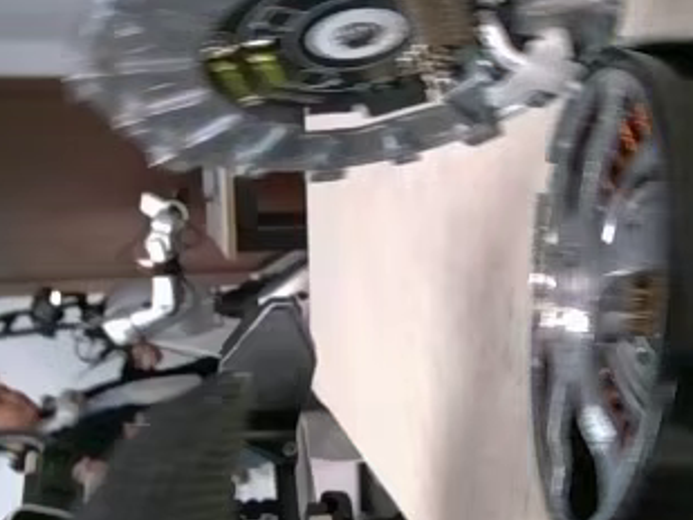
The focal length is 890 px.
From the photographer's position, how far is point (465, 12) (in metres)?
0.153

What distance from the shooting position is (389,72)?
0.169 metres

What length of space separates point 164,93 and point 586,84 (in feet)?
0.240

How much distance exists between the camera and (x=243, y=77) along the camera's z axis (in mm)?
161

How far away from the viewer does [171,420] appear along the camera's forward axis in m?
0.092

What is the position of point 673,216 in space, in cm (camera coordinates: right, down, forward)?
(4.2, -0.6, 11.2)

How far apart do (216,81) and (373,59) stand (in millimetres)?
29

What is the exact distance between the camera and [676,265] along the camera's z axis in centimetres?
11.1

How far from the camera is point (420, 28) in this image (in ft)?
0.514

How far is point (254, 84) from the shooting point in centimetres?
16.3

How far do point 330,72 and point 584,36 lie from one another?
48mm

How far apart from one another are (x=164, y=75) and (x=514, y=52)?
0.065 metres

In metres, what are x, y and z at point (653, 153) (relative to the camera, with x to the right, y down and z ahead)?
(0.042, -0.015, 0.119)

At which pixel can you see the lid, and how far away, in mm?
(357,3), 147 mm

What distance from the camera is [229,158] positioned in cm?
18.3
